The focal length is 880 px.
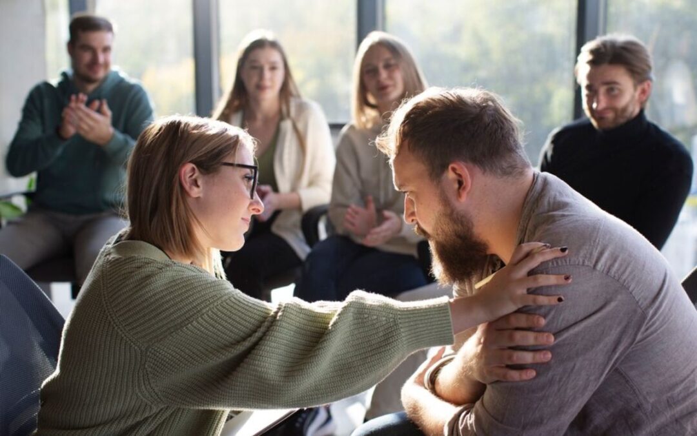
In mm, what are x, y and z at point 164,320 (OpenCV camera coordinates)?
(-321, 178, 1538)

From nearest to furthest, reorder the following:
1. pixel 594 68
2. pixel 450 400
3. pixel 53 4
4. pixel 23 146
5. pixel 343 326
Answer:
pixel 343 326 < pixel 450 400 < pixel 594 68 < pixel 23 146 < pixel 53 4

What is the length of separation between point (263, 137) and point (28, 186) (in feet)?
4.21

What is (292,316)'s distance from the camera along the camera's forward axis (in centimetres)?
155

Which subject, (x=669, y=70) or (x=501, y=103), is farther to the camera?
(x=669, y=70)

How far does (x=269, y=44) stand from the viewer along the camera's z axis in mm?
3861

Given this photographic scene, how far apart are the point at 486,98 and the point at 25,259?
2.41 metres

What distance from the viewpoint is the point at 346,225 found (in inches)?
138

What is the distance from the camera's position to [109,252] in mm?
1695

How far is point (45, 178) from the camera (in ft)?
12.6

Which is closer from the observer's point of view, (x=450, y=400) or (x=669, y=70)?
(x=450, y=400)

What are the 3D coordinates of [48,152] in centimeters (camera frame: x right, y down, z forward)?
(-127, -28, 374)

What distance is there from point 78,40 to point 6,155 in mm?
596

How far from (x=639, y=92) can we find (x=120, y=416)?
7.36 feet

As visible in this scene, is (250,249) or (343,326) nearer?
(343,326)

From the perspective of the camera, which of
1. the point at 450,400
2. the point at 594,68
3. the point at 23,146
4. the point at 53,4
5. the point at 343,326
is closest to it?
the point at 343,326

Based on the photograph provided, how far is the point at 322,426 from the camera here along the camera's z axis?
3.20 meters

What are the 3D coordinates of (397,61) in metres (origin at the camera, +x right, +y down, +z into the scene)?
(0.20, -0.63, 3.58)

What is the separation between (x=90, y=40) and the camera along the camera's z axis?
386 centimetres

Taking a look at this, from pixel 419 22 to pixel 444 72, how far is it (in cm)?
30

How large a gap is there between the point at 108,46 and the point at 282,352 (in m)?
2.77

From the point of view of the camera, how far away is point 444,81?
476cm

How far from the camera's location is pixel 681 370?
151cm
